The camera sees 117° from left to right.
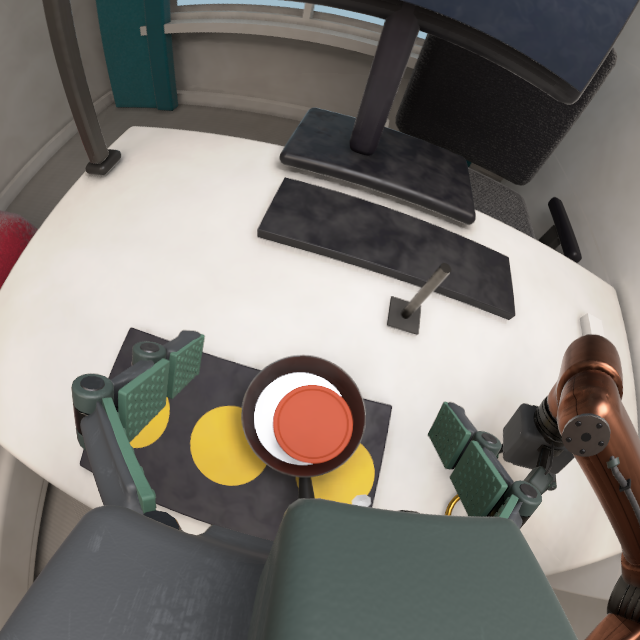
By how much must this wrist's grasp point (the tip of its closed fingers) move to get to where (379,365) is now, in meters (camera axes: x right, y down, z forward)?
(0.087, 0.029, 0.290)

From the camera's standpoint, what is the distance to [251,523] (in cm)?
32.7

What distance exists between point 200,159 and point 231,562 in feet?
2.361

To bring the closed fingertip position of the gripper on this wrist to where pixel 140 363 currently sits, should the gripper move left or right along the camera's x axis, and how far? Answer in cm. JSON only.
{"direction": "left", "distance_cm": 7.5}

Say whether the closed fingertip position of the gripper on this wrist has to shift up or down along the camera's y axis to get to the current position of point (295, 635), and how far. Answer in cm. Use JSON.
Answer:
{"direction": "up", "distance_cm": 1.6}

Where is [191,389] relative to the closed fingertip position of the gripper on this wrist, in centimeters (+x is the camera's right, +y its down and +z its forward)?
(-17.2, 5.4, 21.8)

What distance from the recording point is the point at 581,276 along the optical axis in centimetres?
66.3

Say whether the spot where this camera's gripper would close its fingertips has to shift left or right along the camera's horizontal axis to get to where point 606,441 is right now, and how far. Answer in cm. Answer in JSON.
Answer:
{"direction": "right", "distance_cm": 23.7}

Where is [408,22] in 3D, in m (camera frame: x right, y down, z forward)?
(0.141, -0.475, 0.327)

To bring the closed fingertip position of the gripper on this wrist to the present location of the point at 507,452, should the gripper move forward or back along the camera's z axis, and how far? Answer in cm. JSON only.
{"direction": "forward", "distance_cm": 14.7}

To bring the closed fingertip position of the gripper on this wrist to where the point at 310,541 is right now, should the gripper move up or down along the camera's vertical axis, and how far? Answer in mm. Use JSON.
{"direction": "up", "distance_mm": 18}

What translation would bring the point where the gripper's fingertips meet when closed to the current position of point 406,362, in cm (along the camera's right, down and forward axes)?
(13.1, 2.7, 29.9)

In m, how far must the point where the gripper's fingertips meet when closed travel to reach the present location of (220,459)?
0.263

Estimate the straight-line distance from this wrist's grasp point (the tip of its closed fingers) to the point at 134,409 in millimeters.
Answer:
99

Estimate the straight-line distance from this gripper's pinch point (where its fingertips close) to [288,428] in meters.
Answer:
0.185

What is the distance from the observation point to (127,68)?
1.491m

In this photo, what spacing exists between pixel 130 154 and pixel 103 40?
6.947 feet

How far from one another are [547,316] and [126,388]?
29.18 inches

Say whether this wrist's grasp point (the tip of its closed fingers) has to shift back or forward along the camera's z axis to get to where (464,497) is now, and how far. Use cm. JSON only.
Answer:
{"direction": "back", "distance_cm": 5.2}

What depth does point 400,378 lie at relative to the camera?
1.489 feet
